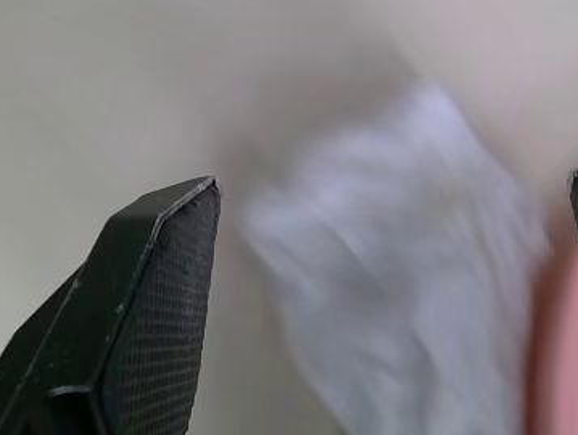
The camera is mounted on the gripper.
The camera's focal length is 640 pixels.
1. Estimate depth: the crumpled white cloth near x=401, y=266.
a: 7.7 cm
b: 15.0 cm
b
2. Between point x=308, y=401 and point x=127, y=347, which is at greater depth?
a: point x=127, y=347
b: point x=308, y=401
b
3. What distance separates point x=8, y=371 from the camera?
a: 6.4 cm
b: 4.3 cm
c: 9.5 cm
a
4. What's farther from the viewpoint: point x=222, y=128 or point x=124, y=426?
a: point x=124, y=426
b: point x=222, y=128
b
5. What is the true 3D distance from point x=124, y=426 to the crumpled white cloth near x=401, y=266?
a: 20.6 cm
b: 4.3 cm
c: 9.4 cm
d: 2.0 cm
c
